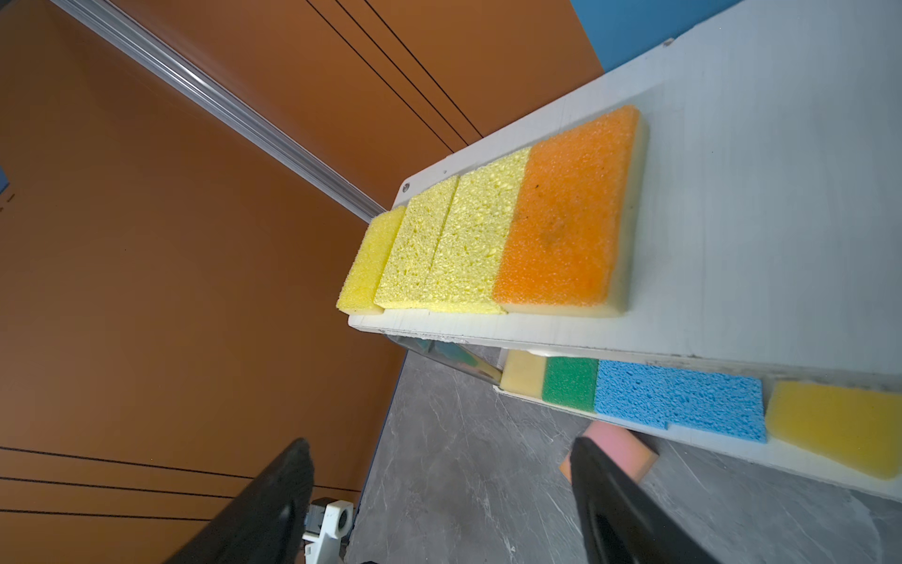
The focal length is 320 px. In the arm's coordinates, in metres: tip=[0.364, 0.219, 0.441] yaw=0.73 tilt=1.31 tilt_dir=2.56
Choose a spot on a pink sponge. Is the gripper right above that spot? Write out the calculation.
Pink sponge: at (634, 457)
Spot straight below the gripper: (730, 538)
Offset right in the image ~ -0.054 m
Offset up in the image ~ 0.075 m
Image right, in the arm's axes = (cos(yaw), sin(yaw)) = (cos(0.73), sin(0.73)) = (0.745, 0.667)
Image up, in the arm's axes = (-sin(yaw), cos(yaw)) = (-0.667, 0.745)
Move = offset right * image right + offset up * image up = -0.054 * (0.745, 0.667) + 0.075 * (-0.667, 0.745) = (-0.090, 0.020) m
New position = tip + move = (0.364, 0.219) + (-0.090, 0.020) = (0.274, 0.239) m
Length of the move = sqrt((-0.090)**2 + 0.020**2) = 0.092 m
Lined up (within 0.02 m)? 0.092 >= 0.02, so no
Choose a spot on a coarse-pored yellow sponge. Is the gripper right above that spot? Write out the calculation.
Coarse-pored yellow sponge: at (477, 224)
Spot straight below the gripper: (730, 538)
Offset right in the image ~ -0.014 m
Offset up in the image ~ 0.163 m
Image right, in the arm's axes = (cos(yaw), sin(yaw)) = (cos(0.73), sin(0.73)) = (0.745, 0.667)
Image up, in the arm's axes = (-sin(yaw), cos(yaw)) = (-0.667, 0.745)
Move = offset right * image right + offset up * image up = -0.014 * (0.745, 0.667) + 0.163 * (-0.667, 0.745) = (-0.119, 0.112) m
New position = tip + move = (0.364, 0.219) + (-0.119, 0.112) = (0.245, 0.331) m
Length of the move = sqrt((-0.119)**2 + 0.112**2) = 0.163 m
Lined up (within 0.02 m)? 0.163 >= 0.02, so no
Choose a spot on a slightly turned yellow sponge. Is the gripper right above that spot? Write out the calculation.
Slightly turned yellow sponge: at (358, 290)
Spot straight below the gripper: (730, 538)
Offset right in the image ~ -0.166 m
Offset up in the image ~ 0.185 m
Image right, in the arm's axes = (cos(yaw), sin(yaw)) = (cos(0.73), sin(0.73)) = (0.745, 0.667)
Image up, in the arm's axes = (-sin(yaw), cos(yaw)) = (-0.667, 0.745)
Move = offset right * image right + offset up * image up = -0.166 * (0.745, 0.667) + 0.185 * (-0.667, 0.745) = (-0.247, 0.027) m
New position = tip + move = (0.364, 0.219) + (-0.247, 0.027) = (0.117, 0.246) m
Length of the move = sqrt((-0.247)**2 + 0.027**2) = 0.248 m
Lined up (within 0.02 m)? 0.248 >= 0.02, so no
